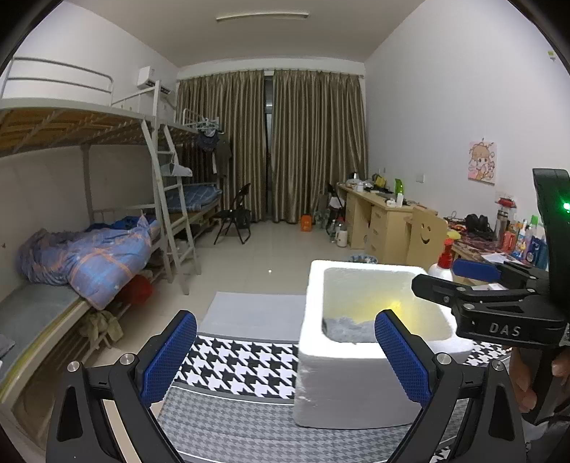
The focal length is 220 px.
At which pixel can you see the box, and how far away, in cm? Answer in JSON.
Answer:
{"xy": [356, 375], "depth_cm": 15.7}

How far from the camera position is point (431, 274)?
350mm

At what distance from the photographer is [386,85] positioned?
2506mm

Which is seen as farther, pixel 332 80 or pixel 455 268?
pixel 332 80

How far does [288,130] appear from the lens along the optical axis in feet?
11.407

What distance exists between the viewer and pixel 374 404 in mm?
168

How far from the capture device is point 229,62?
3094mm

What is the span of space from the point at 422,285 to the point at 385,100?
11.240ft

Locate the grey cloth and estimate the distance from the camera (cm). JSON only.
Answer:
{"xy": [347, 330], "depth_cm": 27.1}

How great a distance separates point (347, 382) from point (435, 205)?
7.112 ft

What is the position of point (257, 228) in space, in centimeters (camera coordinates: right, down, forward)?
(-44.5, -5.4, 363.1)

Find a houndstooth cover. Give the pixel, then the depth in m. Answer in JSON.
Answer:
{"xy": [239, 365], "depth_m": 0.311}

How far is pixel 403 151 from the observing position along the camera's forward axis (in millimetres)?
2359

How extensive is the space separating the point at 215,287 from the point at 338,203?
6.918 ft

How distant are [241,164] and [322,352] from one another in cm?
377.6

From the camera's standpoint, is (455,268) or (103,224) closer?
(455,268)

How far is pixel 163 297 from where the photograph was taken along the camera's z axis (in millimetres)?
1664

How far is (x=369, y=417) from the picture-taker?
178mm

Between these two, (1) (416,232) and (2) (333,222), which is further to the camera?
(2) (333,222)

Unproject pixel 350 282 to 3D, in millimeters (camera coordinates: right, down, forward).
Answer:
(94, 73, 306)
